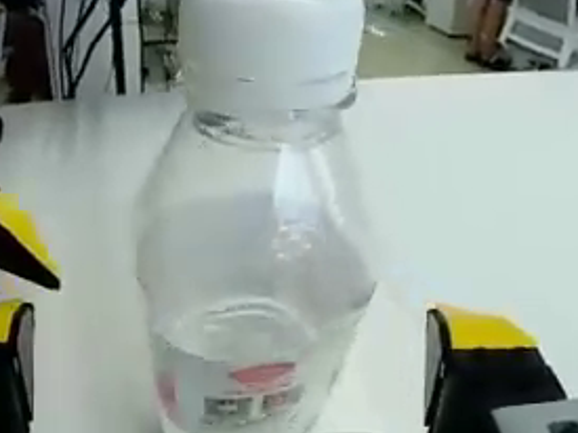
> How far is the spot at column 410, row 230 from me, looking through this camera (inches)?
11.9
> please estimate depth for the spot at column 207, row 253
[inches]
3.4
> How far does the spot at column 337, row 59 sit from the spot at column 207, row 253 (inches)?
1.8
